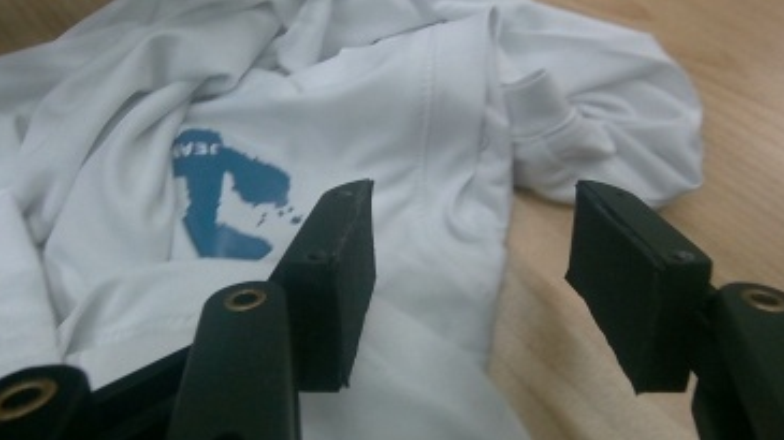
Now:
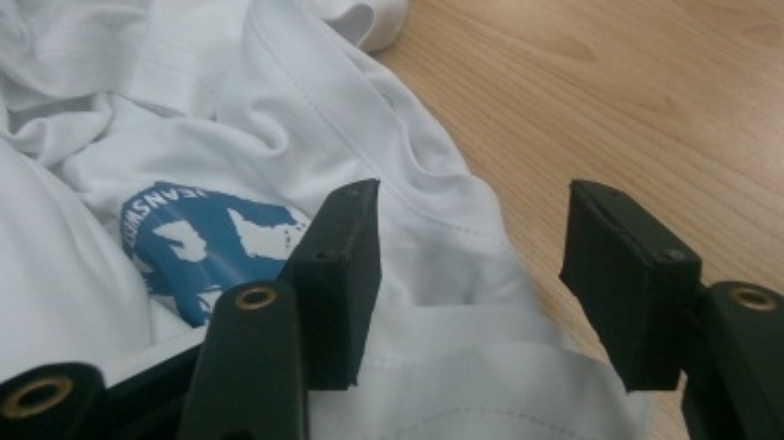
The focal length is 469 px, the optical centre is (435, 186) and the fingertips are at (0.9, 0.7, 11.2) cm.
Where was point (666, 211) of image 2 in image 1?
[731, 158]
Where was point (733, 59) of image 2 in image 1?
out of view
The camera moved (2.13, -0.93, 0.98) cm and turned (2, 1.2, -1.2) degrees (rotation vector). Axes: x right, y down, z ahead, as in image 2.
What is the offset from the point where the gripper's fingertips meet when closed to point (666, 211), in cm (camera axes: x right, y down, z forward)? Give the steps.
In image 1: (731, 158)
Lens distortion: small
With the camera's turn undone = (731, 158) rotated by (-2, -1.2, 1.2) degrees = (717, 181)
Shift in x = 717 - 666 = 51 px
Pixels from centre = 717 - 435 = 282 px
Depth = (focal length * move right - pixels from centre * move ahead) / shift = (469 * 2.13 - 282 * 0.98) / 51 = (998.97 - 276.36) / 51 = 722.61 / 51 = 14.2 cm
Right of the camera = (x - centre x) * depth / focal length = (666 - 435) * 14.2 / 469 = 7.0 cm
Down from the camera = (y - centre y) * depth / focal length = (211 - 186) * 14.2 / 469 = 0.8 cm
Offset = (right, down, depth) - fingertips = (7.0, 0.8, 14.2) - (0.9, 0.7, 11.2) = (6.1, 0.1, 3.0) cm
Between the fingers? no
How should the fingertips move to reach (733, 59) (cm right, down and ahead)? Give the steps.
In image 1: out of view, so can't triangulate
Depth: about 17.0 cm
Right of the camera = (x - centre x) * depth / focal length = (733 - 435) * 17.0 / 469 = 10.8 cm
Down from the camera = (y - centre y) * depth / focal length = (59 - 186) * 17.0 / 469 = -4.6 cm
Offset = (right, down, depth) - fingertips = (10.8, -4.6, 17.0) - (0.9, 0.7, 11.2) = (9.9, -5.3, 5.8) cm
Between the fingers? no
